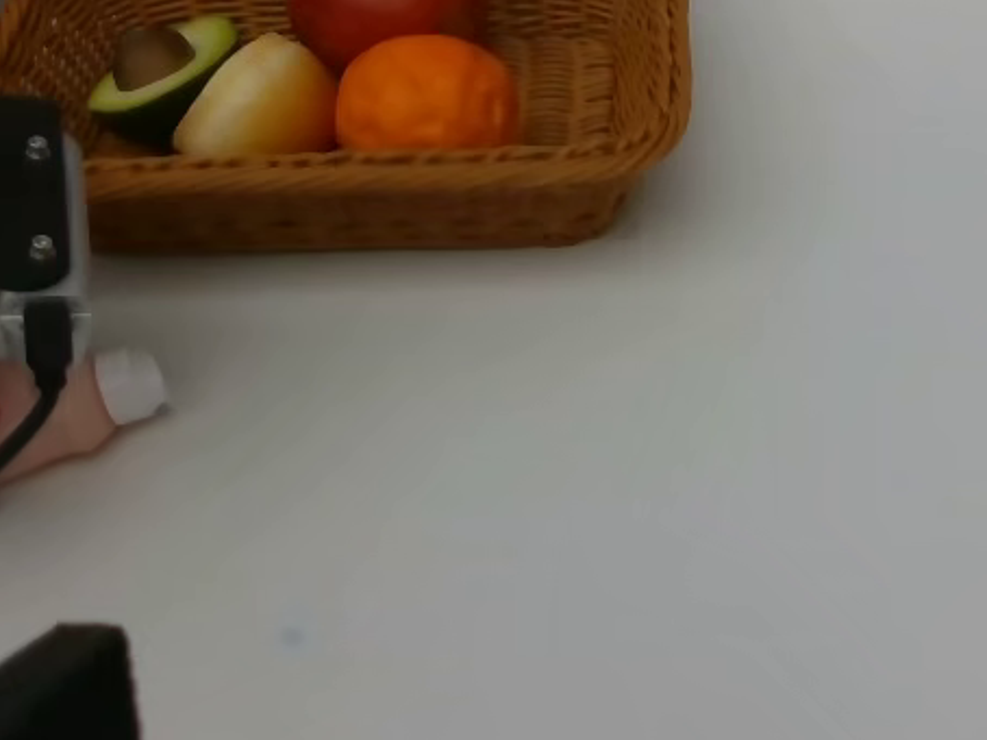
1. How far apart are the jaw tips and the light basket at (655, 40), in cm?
44.3 centimetres.
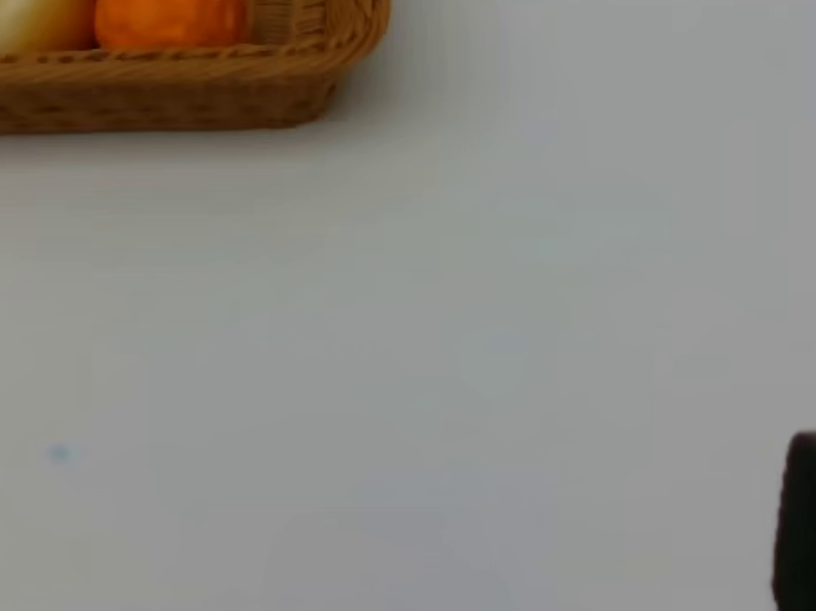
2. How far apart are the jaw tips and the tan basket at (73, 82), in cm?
37.8 centimetres.
